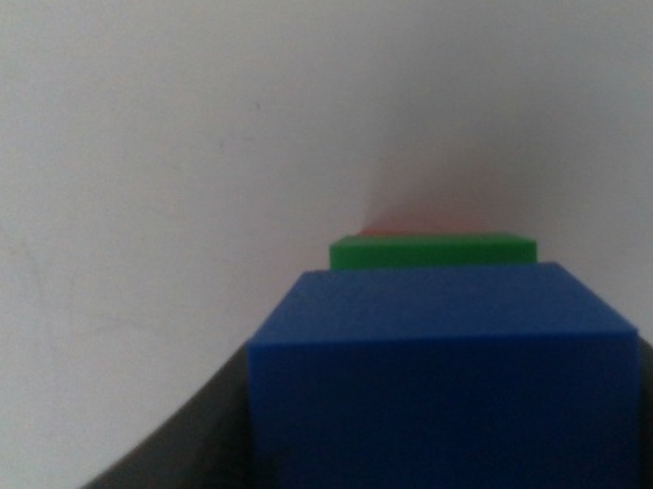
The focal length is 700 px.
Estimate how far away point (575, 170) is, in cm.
27.6
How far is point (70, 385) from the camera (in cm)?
26.3
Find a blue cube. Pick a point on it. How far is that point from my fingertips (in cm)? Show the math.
Where the fingertips would meet: at (448, 392), depth: about 11.9 cm
Blue cube: at (444, 377), depth: about 10.6 cm
Ahead = object depth - fingertip depth = 10.6 - 11.9 = -1.3 cm
Right of the fingertips: about -0.1 cm
Down from the fingertips: about -0.6 cm
Total distance = sqrt(ahead^2 + right^2 + down^2) = sqrt((-1.3)^2 + (-0.1)^2 + (-0.6)^2) = 1.4 cm
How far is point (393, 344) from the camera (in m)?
0.106
